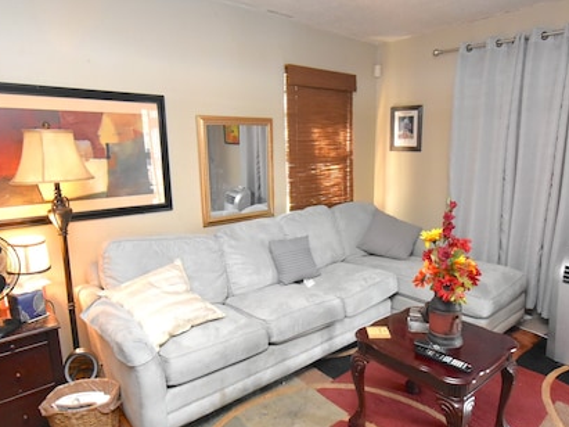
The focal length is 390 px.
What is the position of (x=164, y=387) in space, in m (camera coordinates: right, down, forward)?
(-0.57, 0.83, 1.89)

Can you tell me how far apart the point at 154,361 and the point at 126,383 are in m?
0.21

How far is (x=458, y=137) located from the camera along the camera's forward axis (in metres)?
3.49

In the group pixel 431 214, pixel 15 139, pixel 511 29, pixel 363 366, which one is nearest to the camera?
pixel 363 366

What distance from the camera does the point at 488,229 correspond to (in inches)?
132

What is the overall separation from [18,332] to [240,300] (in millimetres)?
1185

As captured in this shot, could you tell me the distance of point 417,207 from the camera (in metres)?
4.01

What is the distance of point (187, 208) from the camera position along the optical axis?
3031 millimetres

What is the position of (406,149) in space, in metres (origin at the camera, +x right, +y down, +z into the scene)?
(1.28, -0.67, 4.05)

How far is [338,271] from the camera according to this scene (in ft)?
10.2

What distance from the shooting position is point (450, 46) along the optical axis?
356 cm

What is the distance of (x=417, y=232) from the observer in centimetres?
355

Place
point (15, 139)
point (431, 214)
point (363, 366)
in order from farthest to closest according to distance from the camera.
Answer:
1. point (431, 214)
2. point (15, 139)
3. point (363, 366)

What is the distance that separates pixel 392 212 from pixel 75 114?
3.07 meters

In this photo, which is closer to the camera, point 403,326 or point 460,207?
point 403,326

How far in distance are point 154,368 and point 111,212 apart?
1217 millimetres

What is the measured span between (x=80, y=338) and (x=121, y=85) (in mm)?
1673

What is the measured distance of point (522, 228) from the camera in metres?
3.16

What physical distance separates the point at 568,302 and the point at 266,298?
199 centimetres

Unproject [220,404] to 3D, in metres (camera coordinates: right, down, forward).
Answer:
(-0.34, 1.03, 2.12)

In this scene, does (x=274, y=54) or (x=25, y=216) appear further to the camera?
(x=274, y=54)

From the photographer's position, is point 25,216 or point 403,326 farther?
point 25,216

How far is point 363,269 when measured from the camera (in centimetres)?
309
